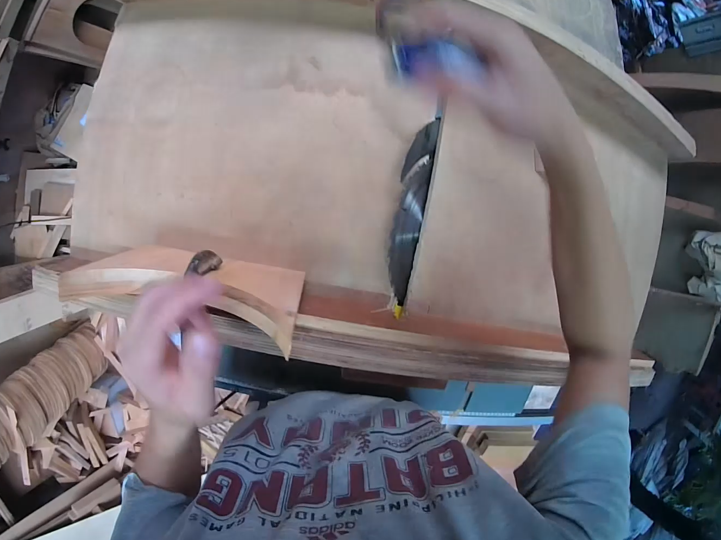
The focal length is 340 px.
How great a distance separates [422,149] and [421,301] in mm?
233

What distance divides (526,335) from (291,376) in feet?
1.330

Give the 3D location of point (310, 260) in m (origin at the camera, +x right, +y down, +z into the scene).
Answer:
(-0.073, -0.014, 0.486)

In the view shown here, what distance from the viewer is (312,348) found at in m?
0.403

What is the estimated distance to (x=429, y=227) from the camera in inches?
19.68

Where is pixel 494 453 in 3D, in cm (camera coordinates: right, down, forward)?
(45.7, 59.1, 90.9)

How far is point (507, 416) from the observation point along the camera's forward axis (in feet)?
2.119

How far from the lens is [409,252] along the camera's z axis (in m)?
0.513

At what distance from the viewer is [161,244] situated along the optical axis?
0.456 m

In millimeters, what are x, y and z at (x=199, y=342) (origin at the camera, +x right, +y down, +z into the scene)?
(-96, 44, 180)

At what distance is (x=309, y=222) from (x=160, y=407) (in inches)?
13.24

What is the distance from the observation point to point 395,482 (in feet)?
0.867

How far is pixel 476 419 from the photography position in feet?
2.072

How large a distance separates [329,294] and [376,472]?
262 mm

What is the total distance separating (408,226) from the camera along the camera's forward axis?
0.491 m

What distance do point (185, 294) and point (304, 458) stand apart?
0.833ft

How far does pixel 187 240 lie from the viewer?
46.1 cm
